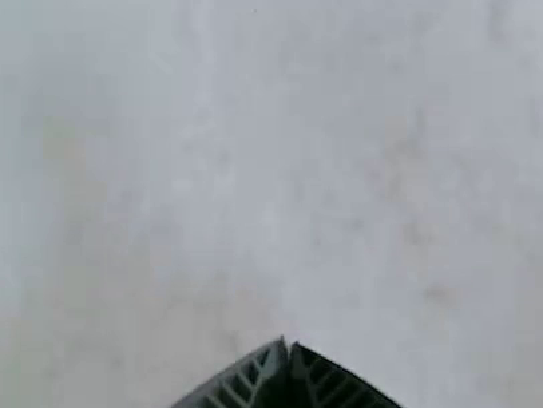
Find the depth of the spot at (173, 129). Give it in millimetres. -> ~185 millimetres.
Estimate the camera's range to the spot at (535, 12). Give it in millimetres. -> ~164 millimetres.
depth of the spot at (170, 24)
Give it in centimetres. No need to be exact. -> ~19 centimetres.
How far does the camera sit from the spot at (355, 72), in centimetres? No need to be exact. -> ~17 centimetres.
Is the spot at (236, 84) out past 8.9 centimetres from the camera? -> Yes.
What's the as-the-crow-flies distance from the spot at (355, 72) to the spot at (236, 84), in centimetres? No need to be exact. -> ~4 centimetres.
